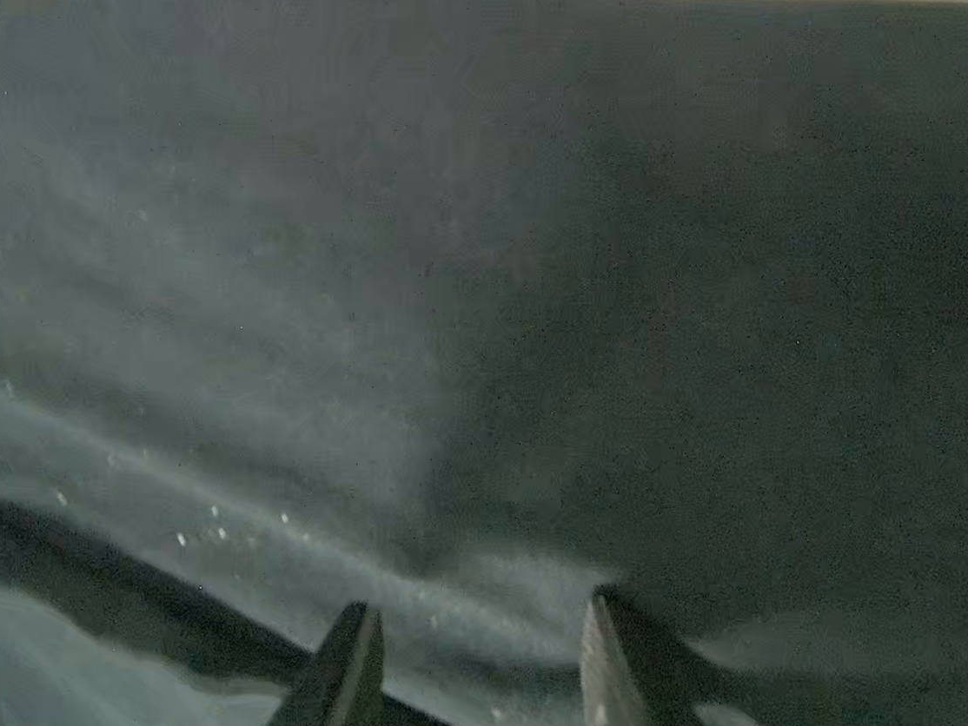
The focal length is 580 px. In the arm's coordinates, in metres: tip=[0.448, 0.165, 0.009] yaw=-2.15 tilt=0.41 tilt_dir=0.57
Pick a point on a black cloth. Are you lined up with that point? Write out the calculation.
Black cloth: pixel (209, 306)
Spot straight below the gripper: (505, 616)
Gap right in the picture ~ -0.053 m
Gap up in the picture ~ 0.047 m
Picture right, in the arm's axes = (cos(yaw), sin(yaw)) = (cos(-2.15), sin(-2.15)) = (-0.547, -0.837)
Picture up, in the arm's axes = (-sin(yaw), cos(yaw)) = (0.837, -0.547)
Move = gap right * picture right + gap up * picture up = -0.053 * (-0.547, -0.837) + 0.047 * (0.837, -0.547) = (0.068, 0.019) m
Target = tip + move = (0.448, 0.165) + (0.068, 0.019) = (0.516, 0.184) m
Length of the move = sqrt(0.068**2 + 0.019**2) = 0.071 m
Lined up (within 0.02 m)? 0.071 >= 0.02, so no
